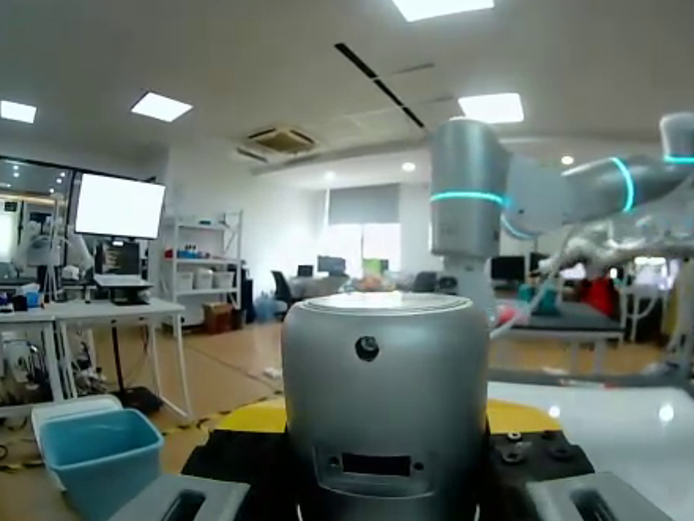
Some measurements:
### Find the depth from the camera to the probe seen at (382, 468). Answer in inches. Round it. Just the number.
3

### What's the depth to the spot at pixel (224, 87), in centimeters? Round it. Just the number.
275

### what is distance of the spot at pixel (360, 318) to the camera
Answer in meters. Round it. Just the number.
0.07

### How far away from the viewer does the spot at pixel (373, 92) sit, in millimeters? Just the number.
2884

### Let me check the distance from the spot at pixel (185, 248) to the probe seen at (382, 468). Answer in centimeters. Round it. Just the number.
474

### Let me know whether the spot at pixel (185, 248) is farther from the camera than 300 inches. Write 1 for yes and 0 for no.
0

